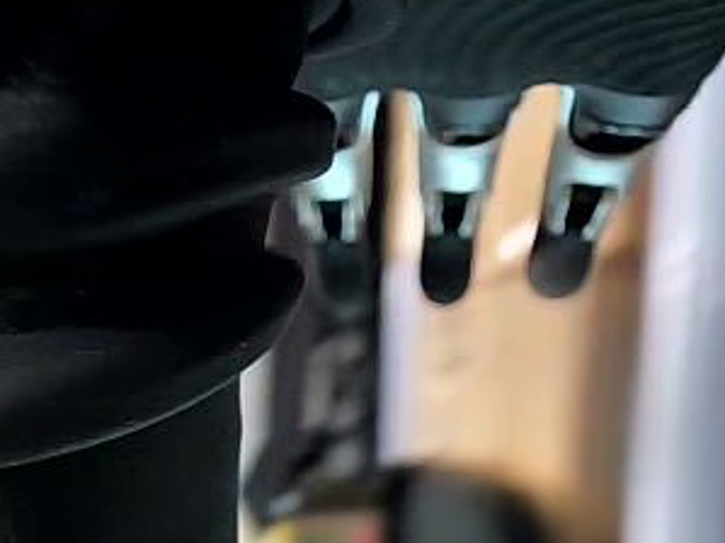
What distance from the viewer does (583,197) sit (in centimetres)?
15.5

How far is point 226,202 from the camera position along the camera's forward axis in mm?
60

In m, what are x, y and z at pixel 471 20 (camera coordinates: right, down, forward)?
(0.012, -0.027, 0.086)

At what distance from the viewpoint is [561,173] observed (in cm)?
15.4

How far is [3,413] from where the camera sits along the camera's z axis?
0.051 meters

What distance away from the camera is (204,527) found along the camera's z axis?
0.230 feet

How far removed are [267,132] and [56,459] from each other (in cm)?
3.1

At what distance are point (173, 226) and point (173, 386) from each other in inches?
0.50

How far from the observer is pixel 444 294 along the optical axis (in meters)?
0.207

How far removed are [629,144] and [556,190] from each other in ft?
0.079

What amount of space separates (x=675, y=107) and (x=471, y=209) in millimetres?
61

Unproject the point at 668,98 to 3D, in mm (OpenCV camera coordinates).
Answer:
(44, -24, 112)

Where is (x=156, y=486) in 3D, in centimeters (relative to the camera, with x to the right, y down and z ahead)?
(-1.8, 1.9, 6.3)

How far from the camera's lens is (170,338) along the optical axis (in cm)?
5.8

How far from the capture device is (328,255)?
16.8 centimetres

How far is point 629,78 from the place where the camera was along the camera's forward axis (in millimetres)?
103
